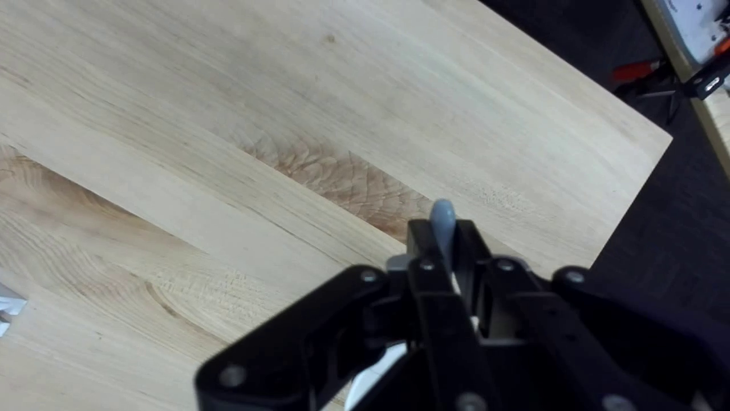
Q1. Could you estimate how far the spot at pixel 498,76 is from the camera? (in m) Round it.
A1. 0.34 m

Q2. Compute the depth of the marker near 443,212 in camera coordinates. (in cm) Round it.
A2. 16 cm

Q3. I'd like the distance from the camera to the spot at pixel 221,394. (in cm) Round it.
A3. 8 cm

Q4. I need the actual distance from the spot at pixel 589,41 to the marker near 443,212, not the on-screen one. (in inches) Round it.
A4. 50 in

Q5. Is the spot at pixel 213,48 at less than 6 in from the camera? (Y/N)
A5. N

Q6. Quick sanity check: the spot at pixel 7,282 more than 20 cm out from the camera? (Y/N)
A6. Y

